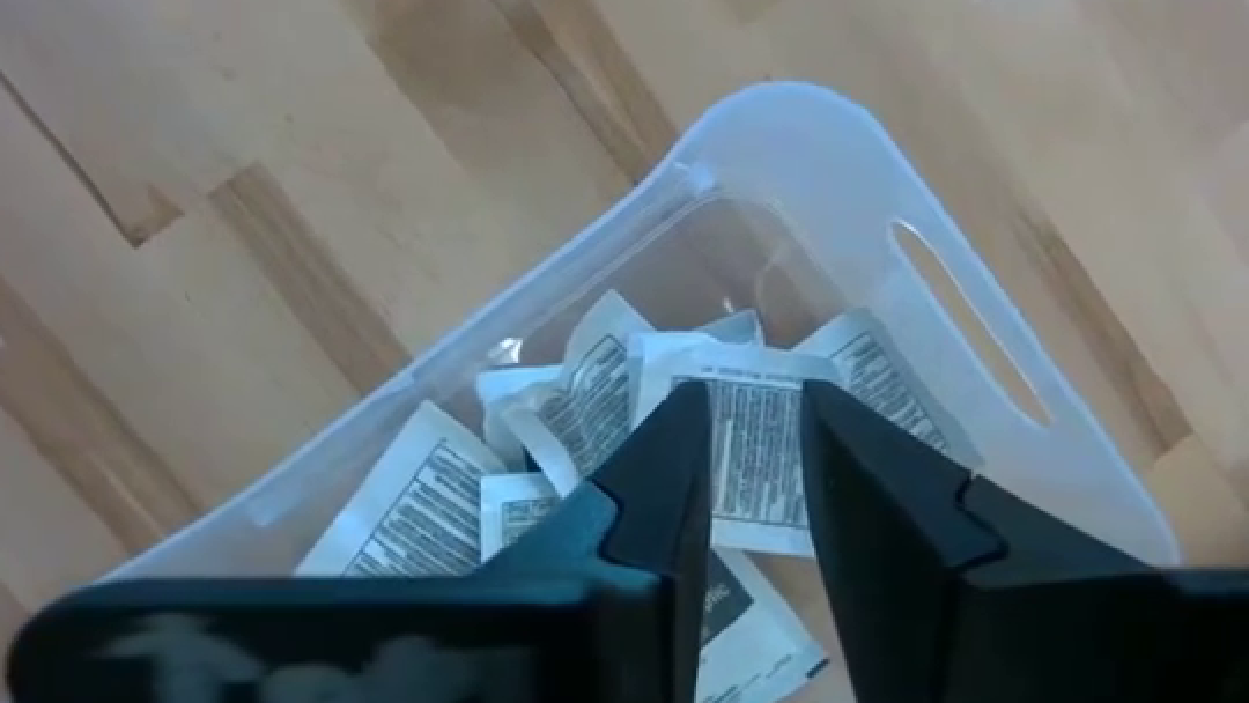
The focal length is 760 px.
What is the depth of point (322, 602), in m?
0.033
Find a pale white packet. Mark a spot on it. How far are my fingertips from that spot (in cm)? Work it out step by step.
Where the fingertips would meet: at (773, 423), depth ≈ 10.9 cm
Pale white packet: at (752, 375), depth ≈ 19.7 cm
Forward = object depth - fingertip depth = 19.7 - 10.9 = 8.8 cm
Right of the fingertips ≈ 0.3 cm
Down from the fingertips ≈ 0.3 cm
Total distance = √(forward² + right² + down²) = √(8.8² + 0.3² + 0.3²) = 8.8 cm
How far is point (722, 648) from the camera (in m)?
0.200
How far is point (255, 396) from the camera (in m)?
0.215
